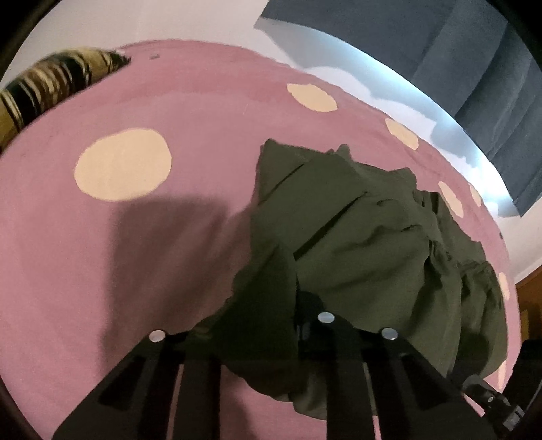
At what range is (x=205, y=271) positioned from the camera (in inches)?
4.95

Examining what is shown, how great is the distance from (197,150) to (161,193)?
59mm

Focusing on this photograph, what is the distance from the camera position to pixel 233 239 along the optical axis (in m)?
0.143

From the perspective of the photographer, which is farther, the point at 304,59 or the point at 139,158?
the point at 304,59

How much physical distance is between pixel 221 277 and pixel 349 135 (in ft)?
0.892

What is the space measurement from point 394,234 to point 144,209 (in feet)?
0.640

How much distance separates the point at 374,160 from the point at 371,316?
0.755ft

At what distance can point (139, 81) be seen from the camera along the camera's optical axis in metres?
0.220

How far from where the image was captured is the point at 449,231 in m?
0.233

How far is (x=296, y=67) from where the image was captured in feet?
1.699

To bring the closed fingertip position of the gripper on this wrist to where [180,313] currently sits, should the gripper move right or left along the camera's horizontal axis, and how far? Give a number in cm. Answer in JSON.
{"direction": "left", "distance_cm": 5.3}

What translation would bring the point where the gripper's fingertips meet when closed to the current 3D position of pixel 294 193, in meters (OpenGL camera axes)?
(0.018, 0.060, -0.021)

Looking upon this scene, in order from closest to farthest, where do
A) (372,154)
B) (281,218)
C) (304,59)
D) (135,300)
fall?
(135,300) < (281,218) < (372,154) < (304,59)

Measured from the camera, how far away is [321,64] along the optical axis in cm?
49.2

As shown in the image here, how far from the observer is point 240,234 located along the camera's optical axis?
0.146 meters

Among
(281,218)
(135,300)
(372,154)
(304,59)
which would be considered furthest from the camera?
(304,59)

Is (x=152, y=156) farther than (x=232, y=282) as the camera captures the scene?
Yes

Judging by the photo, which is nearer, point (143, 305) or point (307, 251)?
point (143, 305)

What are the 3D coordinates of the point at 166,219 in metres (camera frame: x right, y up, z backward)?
(-0.074, 0.006, -0.134)

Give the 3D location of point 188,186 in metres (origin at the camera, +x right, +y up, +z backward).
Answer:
(-0.065, 0.032, -0.153)

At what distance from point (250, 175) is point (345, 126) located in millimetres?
210

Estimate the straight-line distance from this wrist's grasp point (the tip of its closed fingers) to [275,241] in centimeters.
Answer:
2.6

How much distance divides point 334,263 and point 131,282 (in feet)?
0.438

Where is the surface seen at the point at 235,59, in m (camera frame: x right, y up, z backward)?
(-0.076, 0.361, -0.332)

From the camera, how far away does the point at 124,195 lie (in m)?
0.131

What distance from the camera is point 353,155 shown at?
0.822ft

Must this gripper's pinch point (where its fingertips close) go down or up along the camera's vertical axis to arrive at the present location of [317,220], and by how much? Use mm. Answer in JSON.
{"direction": "up", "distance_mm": 39}
